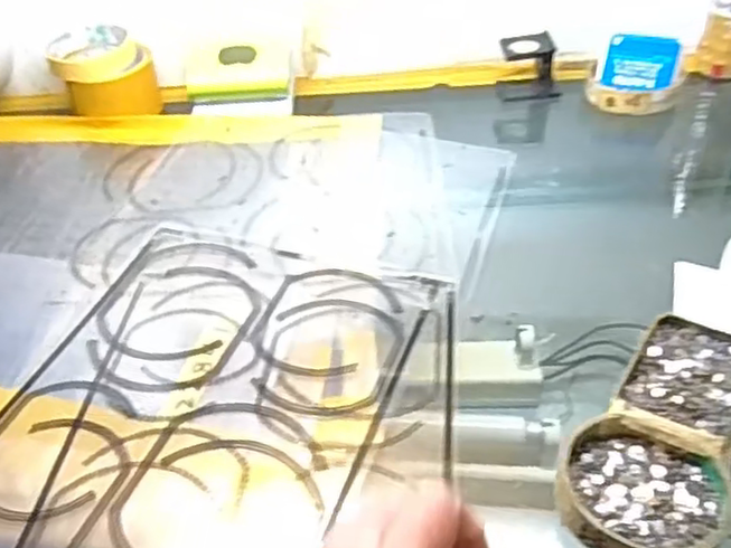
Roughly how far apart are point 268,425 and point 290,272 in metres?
0.144

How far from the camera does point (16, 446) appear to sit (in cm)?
43.3

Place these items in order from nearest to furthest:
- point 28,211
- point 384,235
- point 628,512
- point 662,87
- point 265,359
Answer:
point 628,512
point 265,359
point 384,235
point 28,211
point 662,87

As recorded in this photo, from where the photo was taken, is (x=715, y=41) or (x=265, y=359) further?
(x=715, y=41)

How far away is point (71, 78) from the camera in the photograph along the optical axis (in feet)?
2.351

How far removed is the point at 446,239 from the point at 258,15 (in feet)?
1.369

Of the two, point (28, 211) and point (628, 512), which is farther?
point (28, 211)

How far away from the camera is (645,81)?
2.332 feet

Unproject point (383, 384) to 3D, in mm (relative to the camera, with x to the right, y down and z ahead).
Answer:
(10, 67, 458)

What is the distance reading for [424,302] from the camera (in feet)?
1.677

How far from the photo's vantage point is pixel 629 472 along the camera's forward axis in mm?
410

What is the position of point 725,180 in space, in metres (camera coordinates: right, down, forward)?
(0.386, -0.100, 0.855)

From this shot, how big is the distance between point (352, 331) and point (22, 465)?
218 millimetres

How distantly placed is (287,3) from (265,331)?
0.484 meters

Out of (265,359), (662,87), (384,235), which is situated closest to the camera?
(265,359)

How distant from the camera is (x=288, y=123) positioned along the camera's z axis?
2.351 ft

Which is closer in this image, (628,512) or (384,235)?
(628,512)

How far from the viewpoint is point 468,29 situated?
91.4 centimetres

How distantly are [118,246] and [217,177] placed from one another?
0.366 feet

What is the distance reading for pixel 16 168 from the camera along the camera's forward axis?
0.692 metres

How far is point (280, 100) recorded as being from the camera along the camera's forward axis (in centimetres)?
74.8

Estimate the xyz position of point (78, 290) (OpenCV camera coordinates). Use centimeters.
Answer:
(-21.2, 1.2, 54.2)

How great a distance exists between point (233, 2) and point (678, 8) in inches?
19.23
